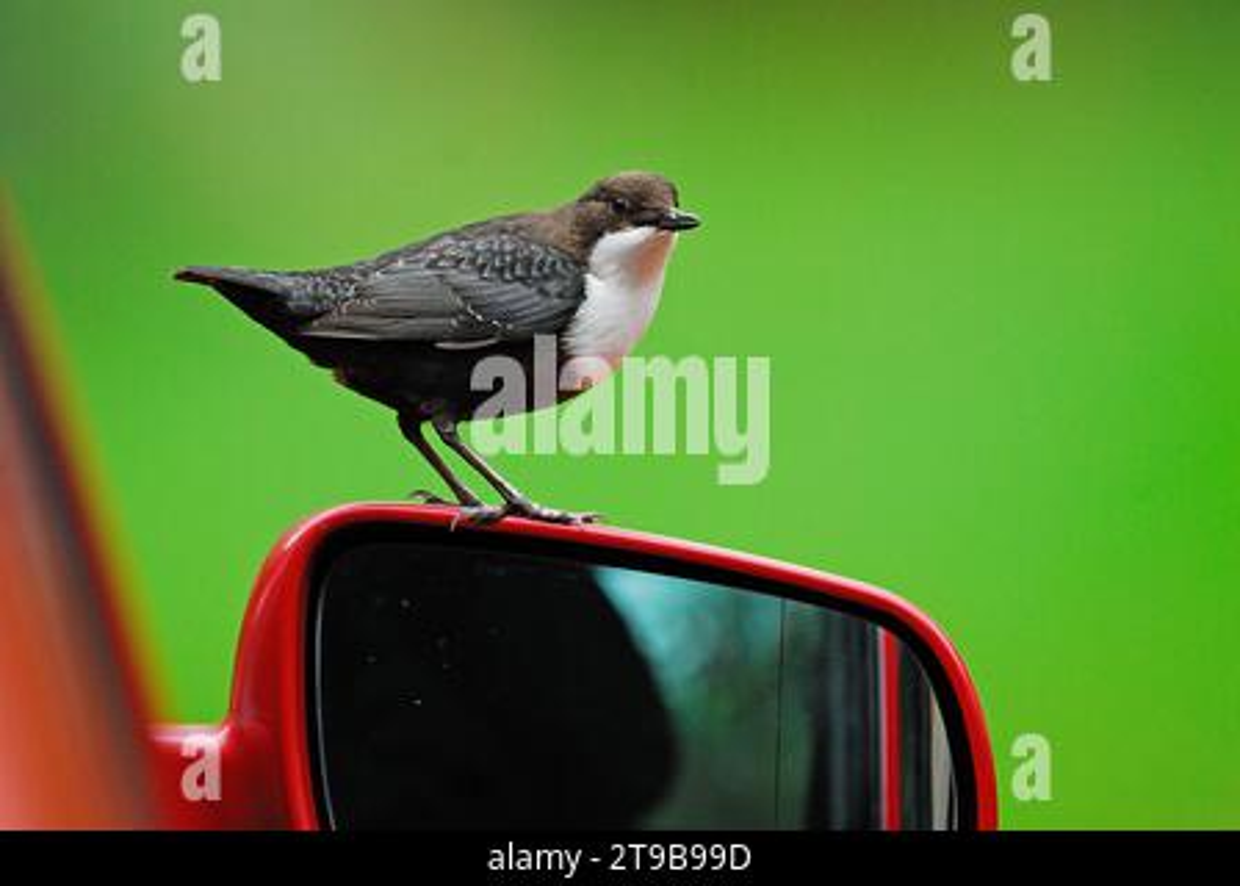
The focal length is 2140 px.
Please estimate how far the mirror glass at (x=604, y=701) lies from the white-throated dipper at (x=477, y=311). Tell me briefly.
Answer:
Somewhere around 18.5 cm.
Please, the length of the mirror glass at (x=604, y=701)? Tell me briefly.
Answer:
Around 17.9 cm long.
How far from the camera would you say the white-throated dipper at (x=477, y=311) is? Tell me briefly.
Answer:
Roughly 73.3 cm from the viewpoint.
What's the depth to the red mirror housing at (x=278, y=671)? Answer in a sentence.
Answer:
It's 55.0 cm away.
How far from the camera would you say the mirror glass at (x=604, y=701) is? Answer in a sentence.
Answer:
It's about 59.8 cm away.
